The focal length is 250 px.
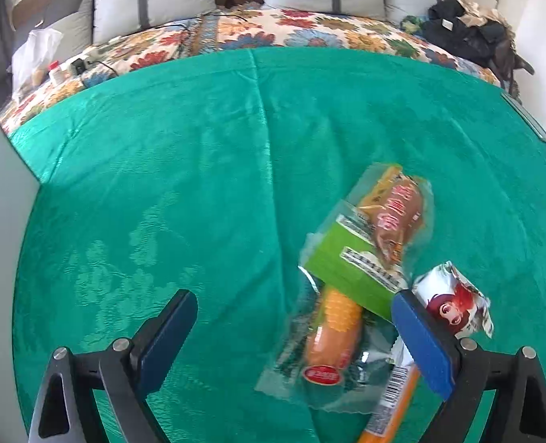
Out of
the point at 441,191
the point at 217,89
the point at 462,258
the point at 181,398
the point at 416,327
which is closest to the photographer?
the point at 416,327

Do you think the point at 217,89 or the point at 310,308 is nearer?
the point at 310,308

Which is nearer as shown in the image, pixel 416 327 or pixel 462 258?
pixel 416 327

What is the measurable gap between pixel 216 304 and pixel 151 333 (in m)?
0.057

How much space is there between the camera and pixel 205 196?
0.544 feet

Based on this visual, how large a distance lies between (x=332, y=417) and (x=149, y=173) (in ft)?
0.679

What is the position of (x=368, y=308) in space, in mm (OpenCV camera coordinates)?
(48, 44, 113)

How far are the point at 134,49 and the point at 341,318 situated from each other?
863 mm

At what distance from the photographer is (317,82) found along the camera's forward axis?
247 mm

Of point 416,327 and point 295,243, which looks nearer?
point 416,327

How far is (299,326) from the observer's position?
123 mm

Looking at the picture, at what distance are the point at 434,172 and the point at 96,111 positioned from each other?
1.266ft

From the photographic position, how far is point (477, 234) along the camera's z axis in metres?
0.150

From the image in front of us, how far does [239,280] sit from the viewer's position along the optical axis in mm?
137

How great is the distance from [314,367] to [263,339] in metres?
0.031

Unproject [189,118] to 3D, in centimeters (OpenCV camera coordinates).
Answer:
(-8.1, -9.7, 21.1)

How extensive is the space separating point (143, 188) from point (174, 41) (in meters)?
0.645

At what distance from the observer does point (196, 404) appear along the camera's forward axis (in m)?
0.101

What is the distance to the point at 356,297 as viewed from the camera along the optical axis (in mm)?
114

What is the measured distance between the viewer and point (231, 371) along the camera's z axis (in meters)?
0.111

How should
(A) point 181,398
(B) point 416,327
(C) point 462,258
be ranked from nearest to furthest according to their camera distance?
(B) point 416,327, (A) point 181,398, (C) point 462,258

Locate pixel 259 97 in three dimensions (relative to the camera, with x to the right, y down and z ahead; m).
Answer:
(-0.016, -0.126, 0.227)

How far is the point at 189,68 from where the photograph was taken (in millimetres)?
271
